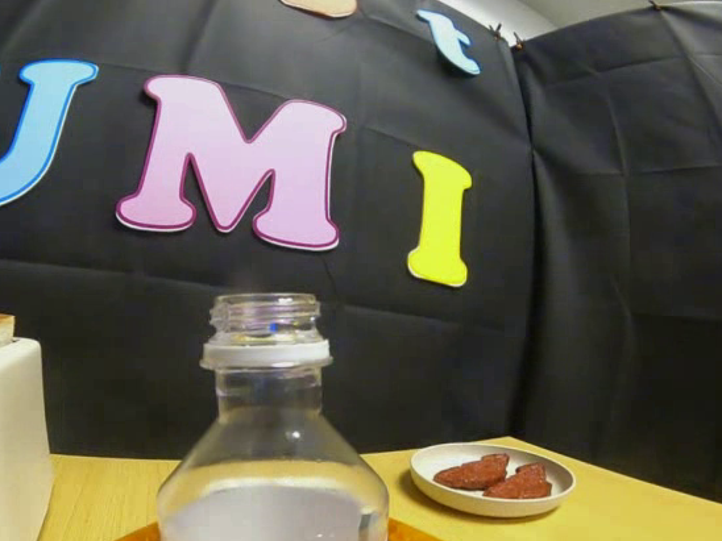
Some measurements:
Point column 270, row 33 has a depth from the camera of 26 inches.
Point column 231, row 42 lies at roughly 24 inches from the camera.
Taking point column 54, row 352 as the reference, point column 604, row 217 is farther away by 22 inches.
